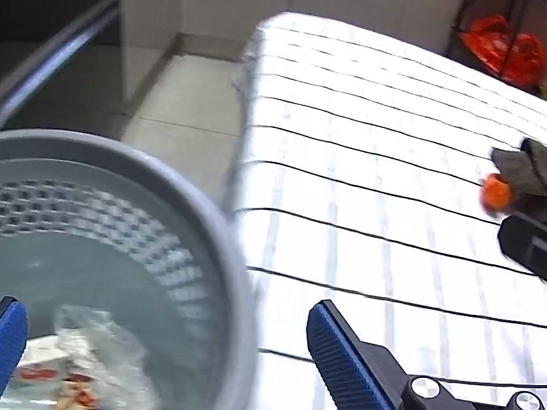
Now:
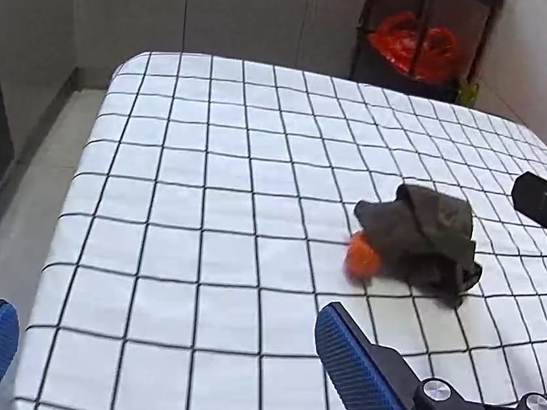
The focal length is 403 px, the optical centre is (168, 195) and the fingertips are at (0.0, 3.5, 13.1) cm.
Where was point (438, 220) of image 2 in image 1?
out of view
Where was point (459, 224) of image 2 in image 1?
out of view
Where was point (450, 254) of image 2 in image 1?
out of view
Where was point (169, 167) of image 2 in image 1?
[338, 104]
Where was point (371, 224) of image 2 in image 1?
[505, 165]
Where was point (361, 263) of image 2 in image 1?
[497, 195]
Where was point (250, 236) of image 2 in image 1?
[412, 165]
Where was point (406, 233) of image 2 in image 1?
[528, 177]
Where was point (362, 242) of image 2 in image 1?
[496, 180]
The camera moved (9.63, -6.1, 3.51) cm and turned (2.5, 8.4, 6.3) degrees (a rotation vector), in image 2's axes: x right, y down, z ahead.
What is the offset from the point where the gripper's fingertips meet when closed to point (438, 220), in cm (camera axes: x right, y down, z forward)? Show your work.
In image 1: out of view, so can't triangulate
Depth: about 22.5 cm
Right of the camera: about 18.1 cm
Down from the camera: about 1.7 cm
Offset = (right, down, depth) - fingertips = (18.1, 1.7, 22.5) - (0.0, 3.5, 13.1) = (18.1, -1.8, 9.4) cm
Would the fingertips close on that exact spot? no
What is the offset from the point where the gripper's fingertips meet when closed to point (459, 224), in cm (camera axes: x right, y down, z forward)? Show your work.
In image 1: out of view, so can't triangulate
Depth: about 22.1 cm
Right of the camera: about 19.8 cm
Down from the camera: about 2.0 cm
Offset = (right, down, depth) - fingertips = (19.8, 2.0, 22.1) - (0.0, 3.5, 13.1) = (19.8, -1.5, 9.0) cm
Would the fingertips close on that exact spot? no
